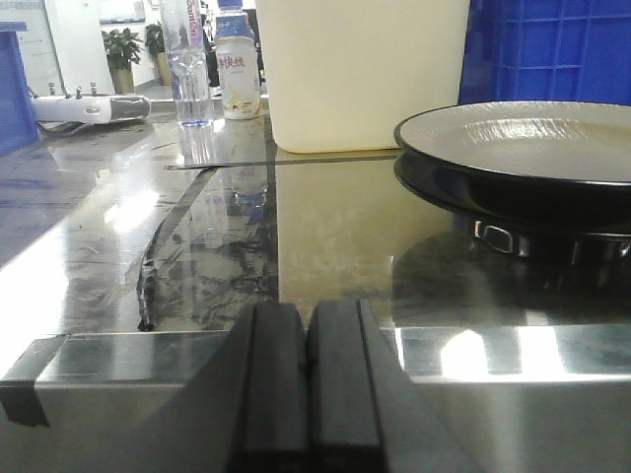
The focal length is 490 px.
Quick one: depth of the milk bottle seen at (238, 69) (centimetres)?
77.5
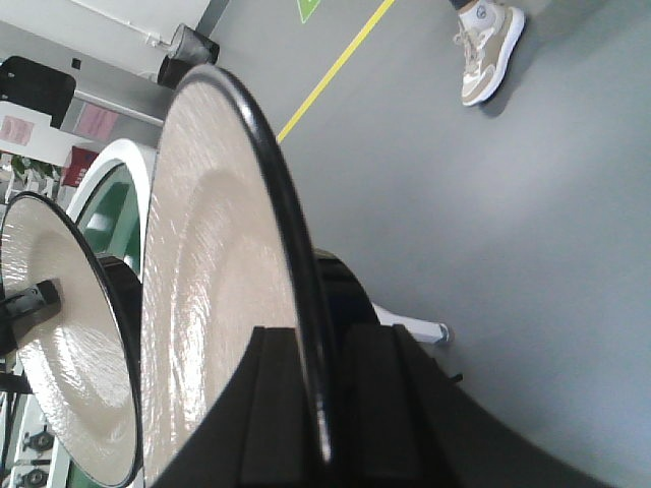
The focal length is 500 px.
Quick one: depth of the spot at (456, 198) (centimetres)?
139.4
